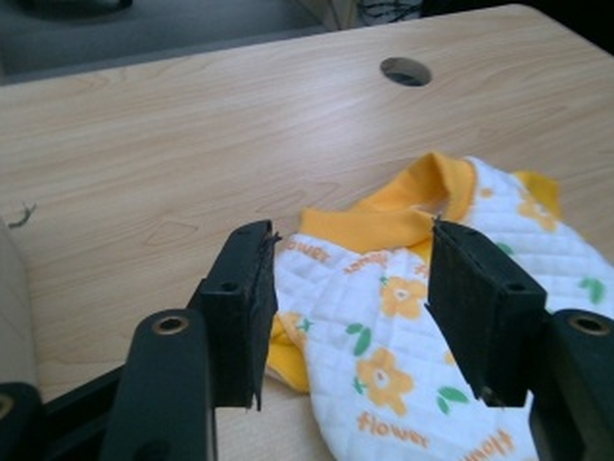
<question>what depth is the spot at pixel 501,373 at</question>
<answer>about 75 mm</answer>
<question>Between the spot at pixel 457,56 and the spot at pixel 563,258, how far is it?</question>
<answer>about 265 mm</answer>
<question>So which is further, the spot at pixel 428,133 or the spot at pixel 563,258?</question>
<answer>the spot at pixel 428,133</answer>
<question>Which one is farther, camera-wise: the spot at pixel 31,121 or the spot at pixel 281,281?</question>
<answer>the spot at pixel 31,121</answer>
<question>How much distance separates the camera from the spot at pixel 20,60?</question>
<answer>about 1281 mm</answer>
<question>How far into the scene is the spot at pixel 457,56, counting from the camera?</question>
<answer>about 415 mm</answer>
